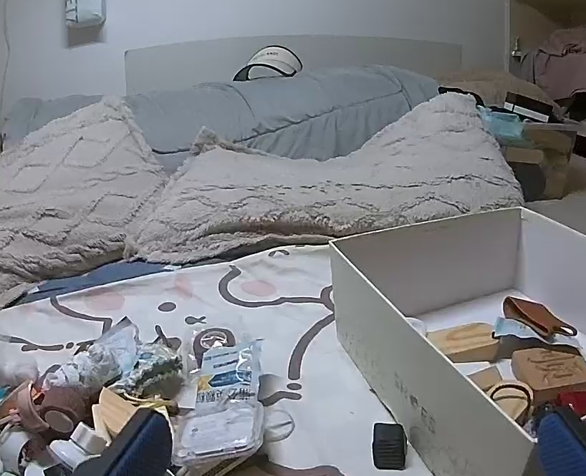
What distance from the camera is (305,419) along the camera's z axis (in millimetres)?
364

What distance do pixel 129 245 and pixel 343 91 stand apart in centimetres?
66.9

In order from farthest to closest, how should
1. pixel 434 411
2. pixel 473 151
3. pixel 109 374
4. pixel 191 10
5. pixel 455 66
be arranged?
1. pixel 455 66
2. pixel 191 10
3. pixel 473 151
4. pixel 109 374
5. pixel 434 411

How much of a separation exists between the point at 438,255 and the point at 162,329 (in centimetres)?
34.3

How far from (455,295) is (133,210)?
1.975 ft

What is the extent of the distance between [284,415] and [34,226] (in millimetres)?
587

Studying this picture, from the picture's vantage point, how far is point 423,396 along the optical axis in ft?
0.935

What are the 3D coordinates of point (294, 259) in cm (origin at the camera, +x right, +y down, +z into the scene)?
(0.2, 3.0, 62.7)

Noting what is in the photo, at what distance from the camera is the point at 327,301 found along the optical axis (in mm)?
552

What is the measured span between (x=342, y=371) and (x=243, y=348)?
4.00 inches

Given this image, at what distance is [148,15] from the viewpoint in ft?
3.854

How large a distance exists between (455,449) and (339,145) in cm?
87.9

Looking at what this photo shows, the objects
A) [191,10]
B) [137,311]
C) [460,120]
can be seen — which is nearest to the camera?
[137,311]

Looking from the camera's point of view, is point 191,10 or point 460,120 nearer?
point 460,120

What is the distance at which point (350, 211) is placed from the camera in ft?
2.174

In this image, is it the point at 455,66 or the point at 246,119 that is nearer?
the point at 246,119

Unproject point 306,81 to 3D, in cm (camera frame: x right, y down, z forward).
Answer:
(2.8, -40.9, 109.9)

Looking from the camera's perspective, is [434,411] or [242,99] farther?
[242,99]

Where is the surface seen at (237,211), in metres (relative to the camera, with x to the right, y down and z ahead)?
(-0.089, -0.043, 0.703)

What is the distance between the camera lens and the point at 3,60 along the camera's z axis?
1083mm

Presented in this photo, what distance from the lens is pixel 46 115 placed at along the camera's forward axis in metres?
0.910

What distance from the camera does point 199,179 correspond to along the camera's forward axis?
83.6 cm

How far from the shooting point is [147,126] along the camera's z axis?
0.969 meters
